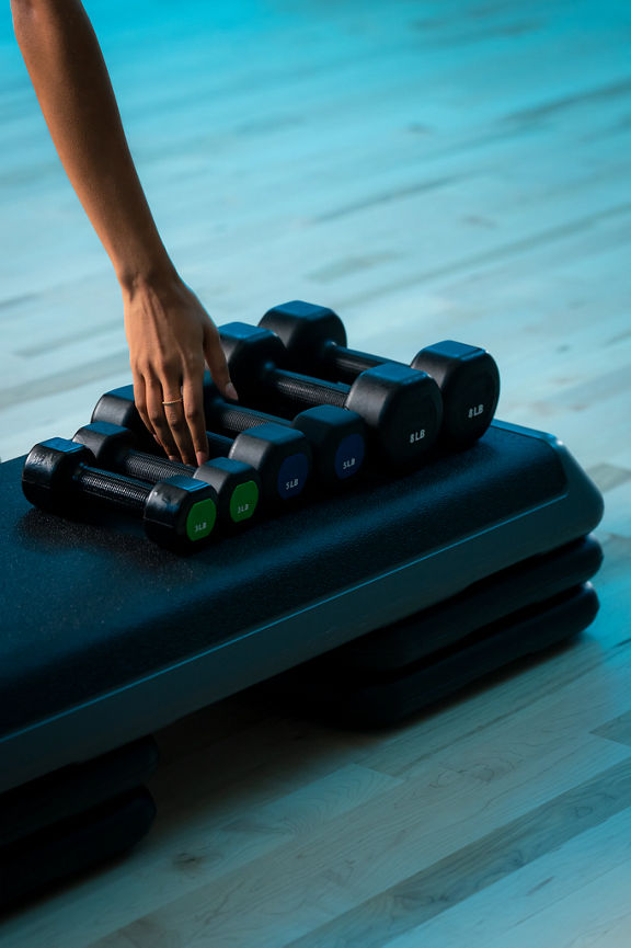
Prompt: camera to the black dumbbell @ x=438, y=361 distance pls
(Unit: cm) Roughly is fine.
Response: The camera is 188 cm from the black dumbbell @ x=438, y=361.

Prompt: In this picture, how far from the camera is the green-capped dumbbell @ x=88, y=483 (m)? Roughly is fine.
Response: Maybe 1.78 m.

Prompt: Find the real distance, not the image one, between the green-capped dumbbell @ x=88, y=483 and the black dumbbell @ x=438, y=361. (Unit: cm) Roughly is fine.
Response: Straight line: 31 cm.

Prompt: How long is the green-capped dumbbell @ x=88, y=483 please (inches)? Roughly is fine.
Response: Around 6 in long.

